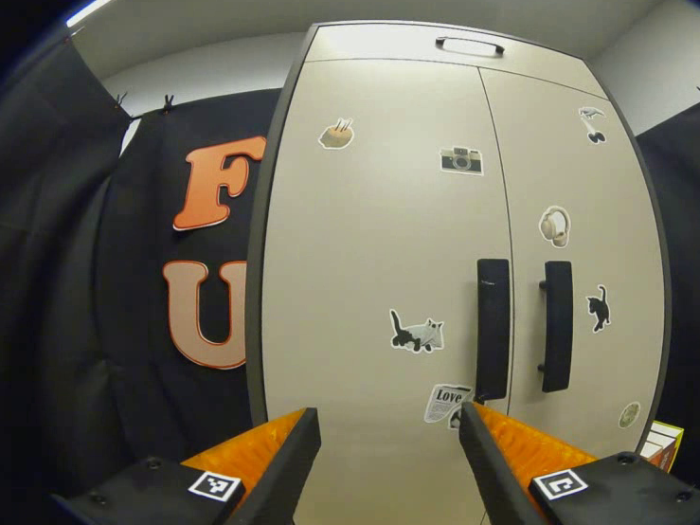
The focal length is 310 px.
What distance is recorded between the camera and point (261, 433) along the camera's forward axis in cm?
11.1

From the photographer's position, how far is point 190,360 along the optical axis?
740mm

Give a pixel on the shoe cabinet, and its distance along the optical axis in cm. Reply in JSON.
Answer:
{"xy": [390, 306], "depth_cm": 28.8}

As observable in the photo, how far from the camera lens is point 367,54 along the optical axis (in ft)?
1.201

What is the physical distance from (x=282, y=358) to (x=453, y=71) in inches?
18.94

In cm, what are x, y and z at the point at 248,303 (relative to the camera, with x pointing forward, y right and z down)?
(30.3, -10.7, 4.8)

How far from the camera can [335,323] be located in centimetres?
29.1

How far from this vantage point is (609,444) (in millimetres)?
216

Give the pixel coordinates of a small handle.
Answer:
[470, 45]

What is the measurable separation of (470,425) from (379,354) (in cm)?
16.8

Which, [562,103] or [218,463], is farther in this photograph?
[562,103]

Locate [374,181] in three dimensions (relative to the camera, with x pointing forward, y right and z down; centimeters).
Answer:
(31.4, 2.5, -9.9)

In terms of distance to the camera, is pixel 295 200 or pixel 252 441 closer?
pixel 252 441

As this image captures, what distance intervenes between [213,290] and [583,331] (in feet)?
2.591

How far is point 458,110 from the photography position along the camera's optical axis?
32.4 centimetres

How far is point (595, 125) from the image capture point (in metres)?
0.301

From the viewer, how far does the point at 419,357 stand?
27.7 cm

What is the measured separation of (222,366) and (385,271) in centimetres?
66.1

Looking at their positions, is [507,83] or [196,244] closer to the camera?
[507,83]
